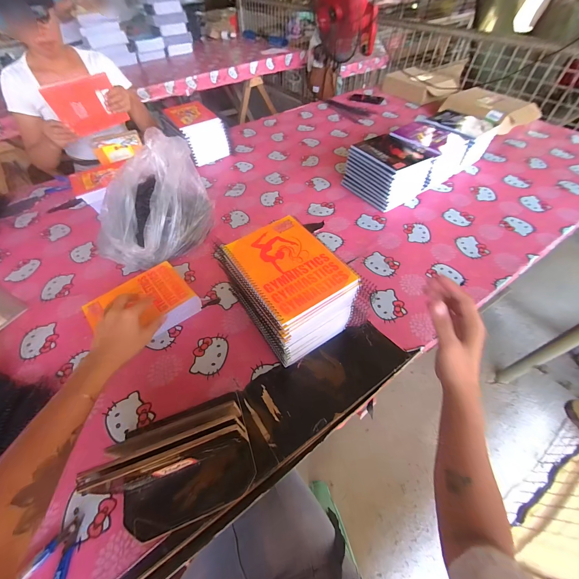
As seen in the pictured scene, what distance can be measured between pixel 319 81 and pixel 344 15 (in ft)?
1.828

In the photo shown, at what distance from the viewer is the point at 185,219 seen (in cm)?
69.1

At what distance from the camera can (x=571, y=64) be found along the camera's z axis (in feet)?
3.645

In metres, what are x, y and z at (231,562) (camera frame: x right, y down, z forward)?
(-0.116, 0.542, 0.521)

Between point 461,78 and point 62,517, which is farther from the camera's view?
point 461,78

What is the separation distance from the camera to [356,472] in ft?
4.023

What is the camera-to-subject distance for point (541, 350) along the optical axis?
1.373 metres

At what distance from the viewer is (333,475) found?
1.213m

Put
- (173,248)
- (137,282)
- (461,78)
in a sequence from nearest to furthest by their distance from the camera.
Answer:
(137,282)
(173,248)
(461,78)

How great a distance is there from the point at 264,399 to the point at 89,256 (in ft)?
2.140

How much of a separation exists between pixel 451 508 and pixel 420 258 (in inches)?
20.83

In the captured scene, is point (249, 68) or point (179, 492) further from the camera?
point (249, 68)

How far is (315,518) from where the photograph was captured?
54.5 cm

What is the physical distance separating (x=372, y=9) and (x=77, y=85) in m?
1.802

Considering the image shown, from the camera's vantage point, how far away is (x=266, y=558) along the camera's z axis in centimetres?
49.7

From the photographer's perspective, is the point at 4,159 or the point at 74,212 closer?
the point at 74,212

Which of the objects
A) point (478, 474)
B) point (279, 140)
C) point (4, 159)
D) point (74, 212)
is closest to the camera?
point (478, 474)

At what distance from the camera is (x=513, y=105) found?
1.089 metres

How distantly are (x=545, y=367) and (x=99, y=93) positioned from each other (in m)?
2.250

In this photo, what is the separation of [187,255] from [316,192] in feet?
1.566

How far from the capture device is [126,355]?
1.404ft

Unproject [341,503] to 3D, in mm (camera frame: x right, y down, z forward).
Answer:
(232, 947, 1162)

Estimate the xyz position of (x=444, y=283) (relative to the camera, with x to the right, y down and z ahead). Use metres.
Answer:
(0.217, -0.009, 0.367)
